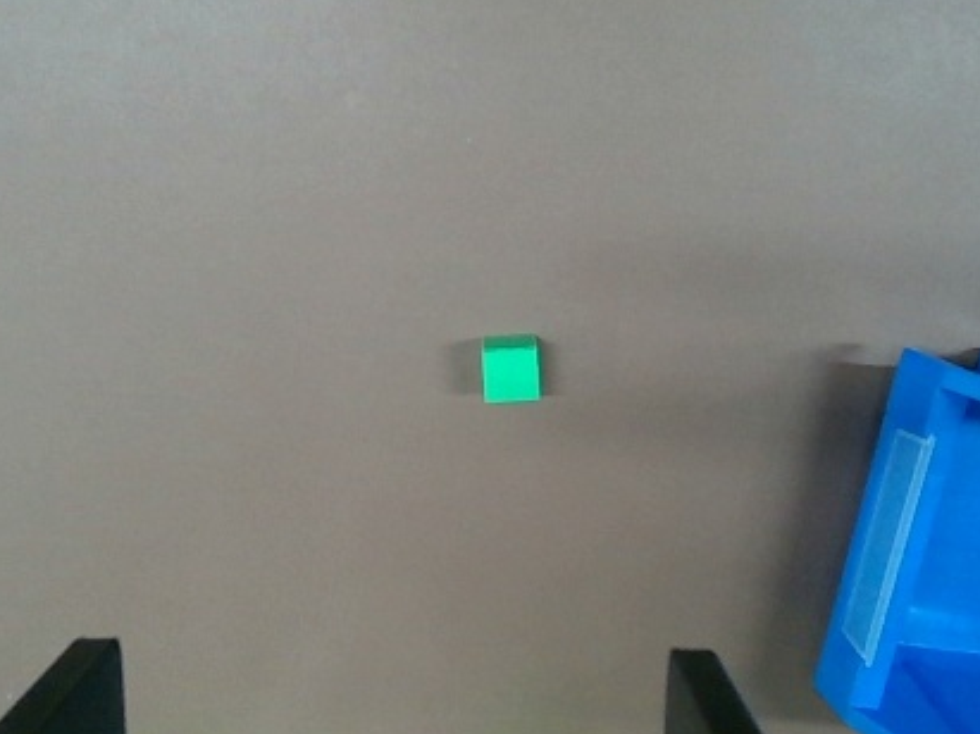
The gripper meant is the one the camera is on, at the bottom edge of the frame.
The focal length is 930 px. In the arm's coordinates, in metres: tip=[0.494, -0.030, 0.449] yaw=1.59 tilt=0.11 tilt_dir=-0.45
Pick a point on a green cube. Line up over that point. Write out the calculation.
Green cube: pixel (511, 358)
Going straight down, the gripper lands at: (470, 328)
Offset right in the picture ≈ 0.027 m
Offset up in the picture ≈ -0.015 m
Picture right, in the arm's axes = (cos(yaw), sin(yaw)) = (cos(1.59), sin(1.59)) = (-0.019, 1.000)
Picture up, in the arm's axes = (-sin(yaw), cos(yaw)) = (-1.000, -0.019)
Move = offset right × picture right + offset up × picture up = 0.027 × (-0.019, 1.000) + (-0.015) × (-1.000, -0.019) = (0.014, 0.027) m
Goal = tip + move = (0.494, -0.030) + (0.014, 0.027) = (0.508, -0.003) m
Length of the move = √(0.014² + 0.027²) = 0.030 m
Already lined up (within 0.02 m)? 0.030 ≥ 0.02, so no
